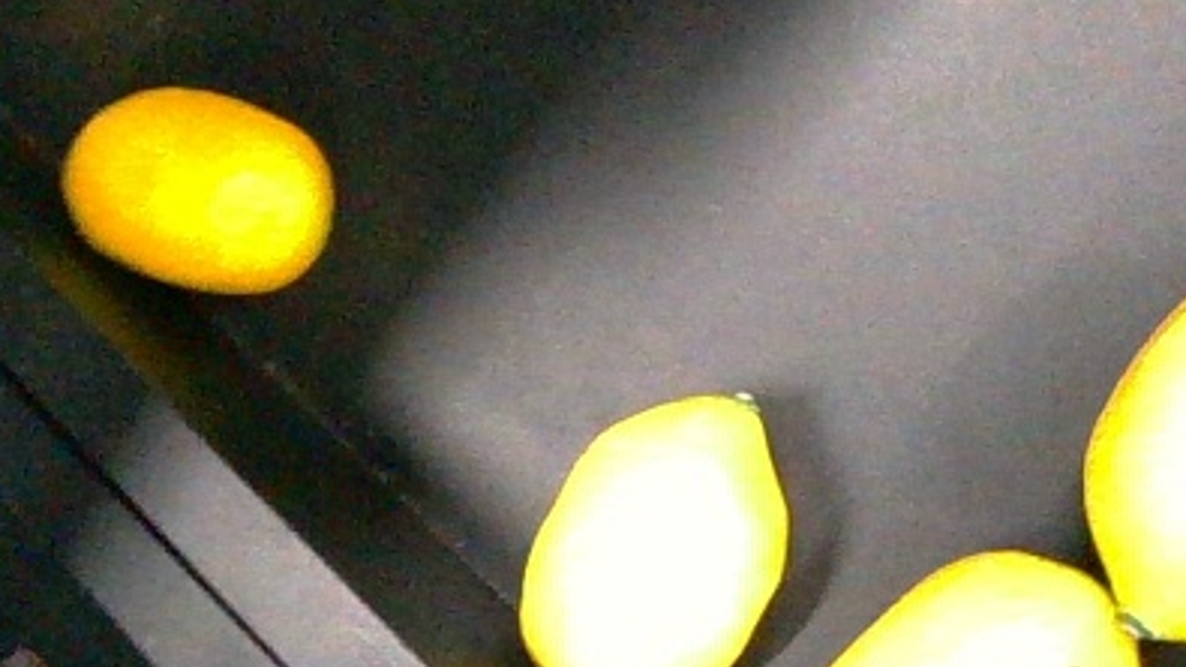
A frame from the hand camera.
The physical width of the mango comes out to 5.6 centimetres.
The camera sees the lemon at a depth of 26.6 centimetres.
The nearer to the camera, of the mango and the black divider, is the black divider.
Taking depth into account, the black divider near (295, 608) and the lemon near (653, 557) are 8.4 centimetres apart.
